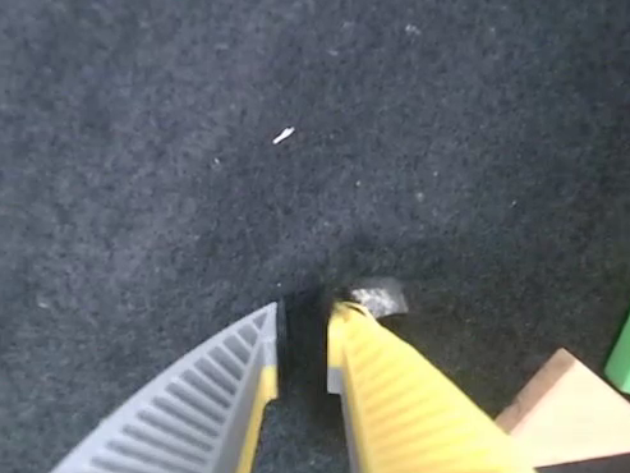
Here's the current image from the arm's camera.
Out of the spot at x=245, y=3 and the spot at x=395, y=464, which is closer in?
spot at x=395, y=464
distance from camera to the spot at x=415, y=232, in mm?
122
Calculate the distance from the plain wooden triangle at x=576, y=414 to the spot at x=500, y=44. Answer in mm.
81
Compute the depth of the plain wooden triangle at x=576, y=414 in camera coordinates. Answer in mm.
128
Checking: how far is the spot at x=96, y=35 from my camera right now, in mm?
108
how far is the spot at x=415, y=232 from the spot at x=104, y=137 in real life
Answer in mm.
65
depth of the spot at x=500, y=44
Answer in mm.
112
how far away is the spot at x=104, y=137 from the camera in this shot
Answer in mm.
113
